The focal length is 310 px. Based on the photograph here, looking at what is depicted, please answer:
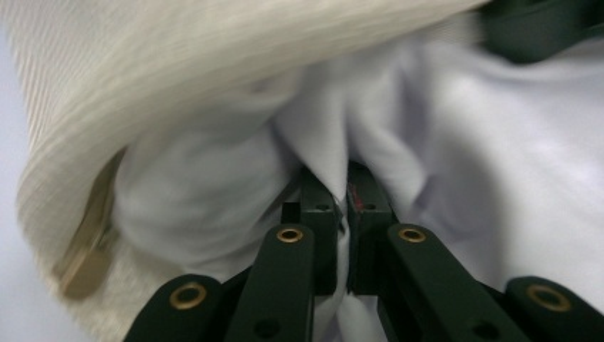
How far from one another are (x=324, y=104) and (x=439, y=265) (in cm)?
5.2

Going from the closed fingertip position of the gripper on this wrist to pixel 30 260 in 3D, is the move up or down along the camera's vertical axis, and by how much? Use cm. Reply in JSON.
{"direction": "down", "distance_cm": 3.2}

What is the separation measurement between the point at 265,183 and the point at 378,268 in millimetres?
40

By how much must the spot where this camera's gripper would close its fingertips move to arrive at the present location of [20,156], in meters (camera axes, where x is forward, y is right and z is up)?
(0.034, -0.145, 0.015)

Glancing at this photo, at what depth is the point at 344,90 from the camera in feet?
0.303

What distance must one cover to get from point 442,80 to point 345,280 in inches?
2.75

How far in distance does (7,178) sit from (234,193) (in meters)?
0.130

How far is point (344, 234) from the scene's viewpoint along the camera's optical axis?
82 millimetres

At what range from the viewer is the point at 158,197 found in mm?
86

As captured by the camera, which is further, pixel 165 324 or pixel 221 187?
pixel 221 187

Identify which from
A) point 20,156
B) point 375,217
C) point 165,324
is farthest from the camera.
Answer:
point 20,156

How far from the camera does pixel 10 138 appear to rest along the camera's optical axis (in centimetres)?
14.9

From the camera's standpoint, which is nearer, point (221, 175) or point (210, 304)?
point (210, 304)

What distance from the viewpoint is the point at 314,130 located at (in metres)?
0.089

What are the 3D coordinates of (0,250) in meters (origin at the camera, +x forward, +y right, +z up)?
(0.137, -0.135, -0.035)

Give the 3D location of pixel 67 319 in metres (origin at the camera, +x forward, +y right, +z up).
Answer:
(0.133, -0.101, -0.064)

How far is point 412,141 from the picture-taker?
108 millimetres

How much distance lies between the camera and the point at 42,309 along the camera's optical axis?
0.133 metres

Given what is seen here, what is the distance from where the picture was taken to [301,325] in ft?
0.163

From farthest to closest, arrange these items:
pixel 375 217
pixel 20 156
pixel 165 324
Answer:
pixel 20 156, pixel 375 217, pixel 165 324

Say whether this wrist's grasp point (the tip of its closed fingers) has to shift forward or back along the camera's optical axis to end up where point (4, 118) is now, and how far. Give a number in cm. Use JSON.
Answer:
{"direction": "forward", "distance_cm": 3.8}

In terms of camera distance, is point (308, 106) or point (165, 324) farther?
point (308, 106)

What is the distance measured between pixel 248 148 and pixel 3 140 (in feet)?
0.466

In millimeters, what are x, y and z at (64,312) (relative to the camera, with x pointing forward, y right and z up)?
(133, -103, -62)

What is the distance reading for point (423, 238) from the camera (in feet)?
0.226

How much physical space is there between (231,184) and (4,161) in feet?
0.438

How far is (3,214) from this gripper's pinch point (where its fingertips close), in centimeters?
15.0
